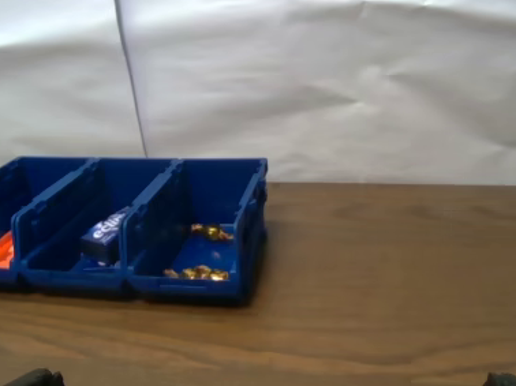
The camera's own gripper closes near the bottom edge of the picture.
**How far should the end effector advance along its axis to be level with the gold foil-wrapped candy @ (212, 231)?**
0.358 metres along the approach axis.

**Looking at this photo, what's the depth of the blue plastic three-compartment tray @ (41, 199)?**
Close to 0.403 metres.

**Could you work out how far sideways the hand needs to shift to line up with the blue plastic three-compartment tray?**
It comes to 0.220 metres to the left.

**Is the target, the gold foil-wrapped candy @ (212, 231), left or right of where the fingers are?**
Pretty sure it's left.

